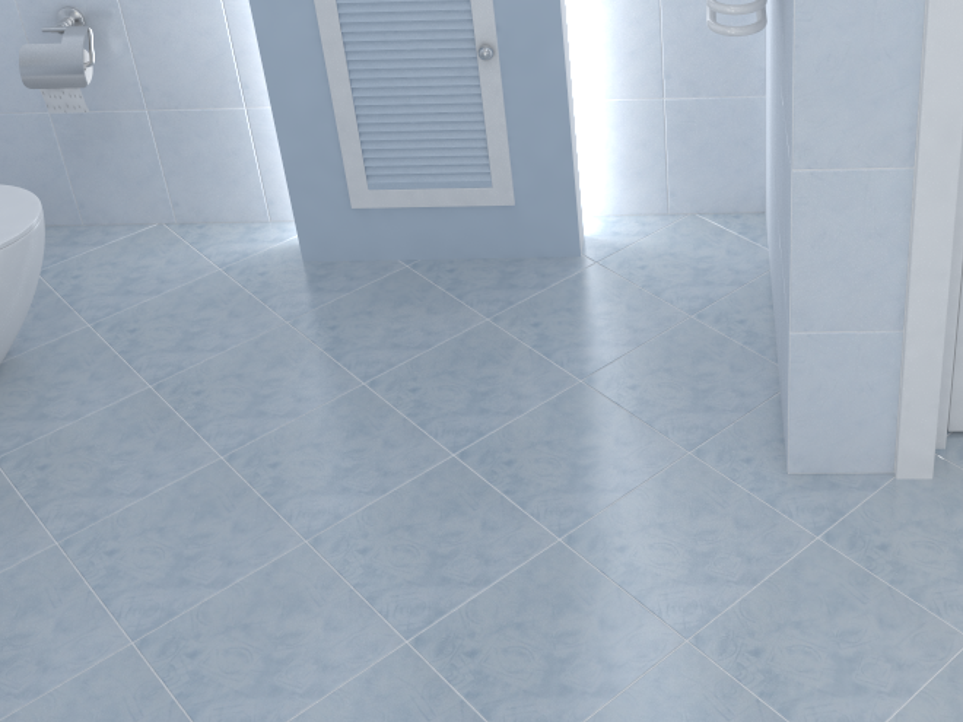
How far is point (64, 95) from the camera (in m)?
3.077
